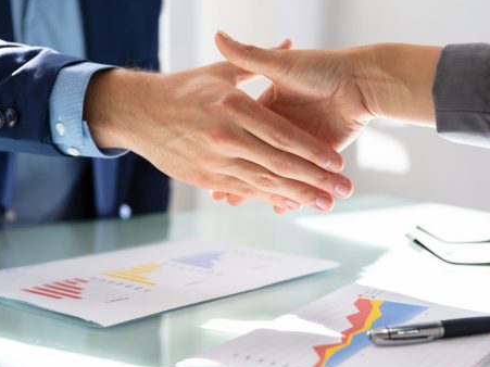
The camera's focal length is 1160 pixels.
From where the picture was taken, the white paper document seen at <142, 280> is about 40.5 inches away.
The 3D distance between the black pen seen at <440, 329> and the shirt cuff seen at <73, 113> comes to 16.5 inches.
The depth of the black pen is 33.1 inches.
The distance separating the point at <234, 125> and the white paper document seen at <142, 280> is roughly 6.3 inches.
The estimated depth of the point at <234, 125> from the camera is 41.1 inches.
The z-distance from the camera to the shirt cuff is 42.7 inches.
